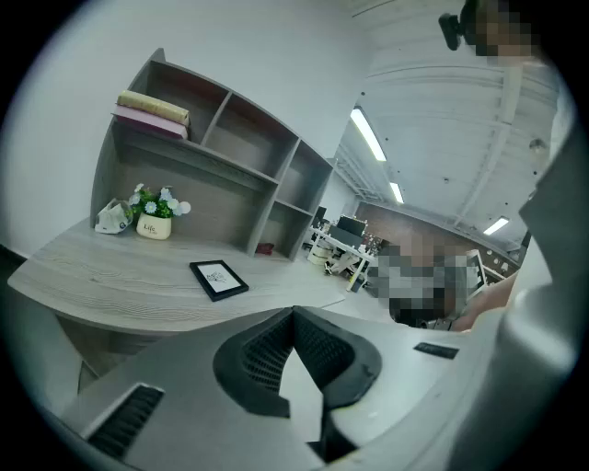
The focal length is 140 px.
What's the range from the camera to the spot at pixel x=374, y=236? 2621 millimetres
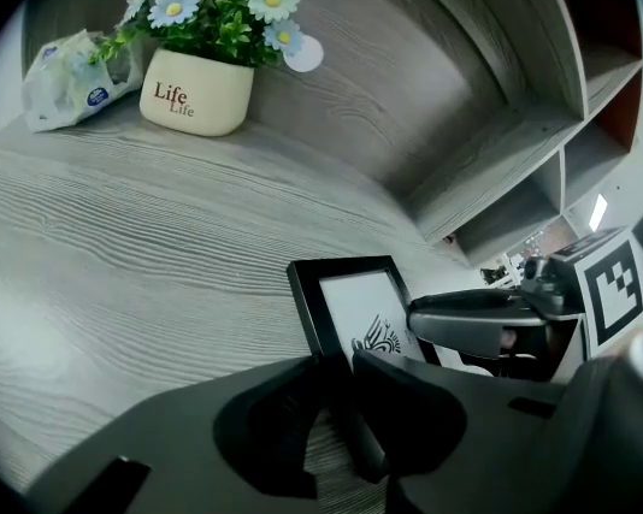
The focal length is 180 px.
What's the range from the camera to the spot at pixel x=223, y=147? 167 millimetres
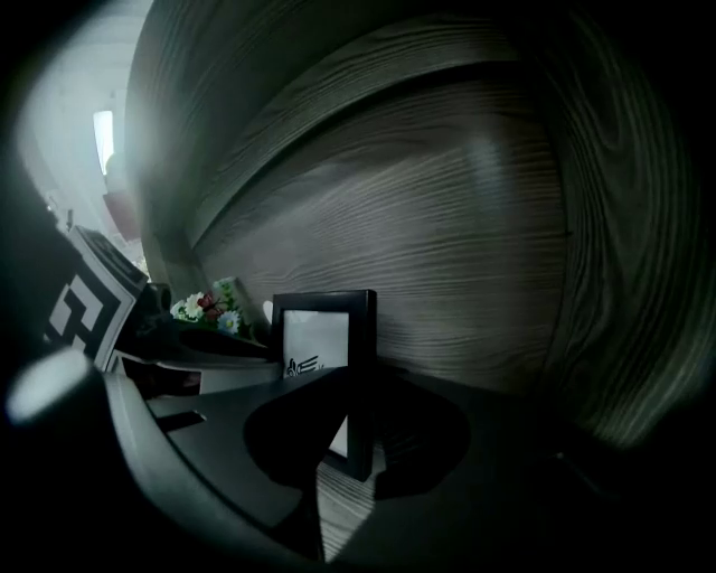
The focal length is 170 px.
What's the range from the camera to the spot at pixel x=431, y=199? 94 millimetres
